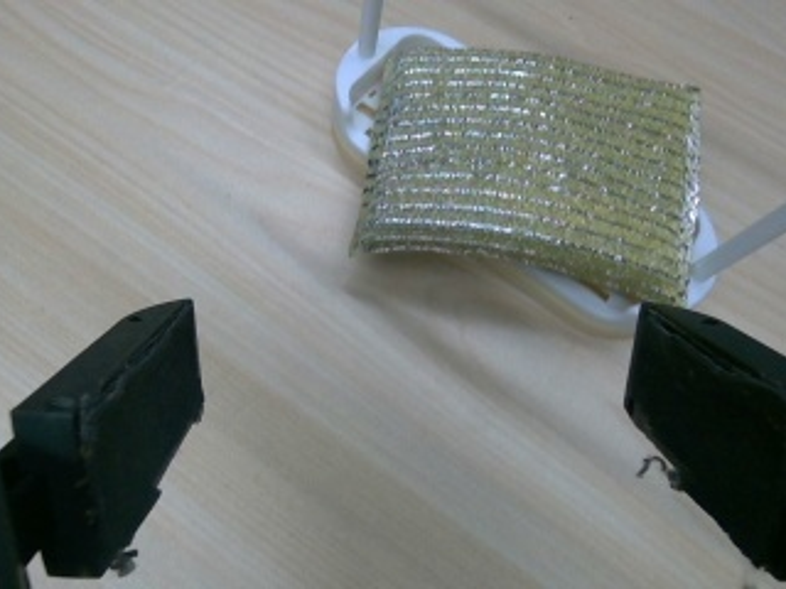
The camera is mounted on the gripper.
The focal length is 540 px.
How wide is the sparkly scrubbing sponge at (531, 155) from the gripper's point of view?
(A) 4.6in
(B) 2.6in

A

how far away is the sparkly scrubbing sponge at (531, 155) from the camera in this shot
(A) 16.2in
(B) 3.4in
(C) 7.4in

C

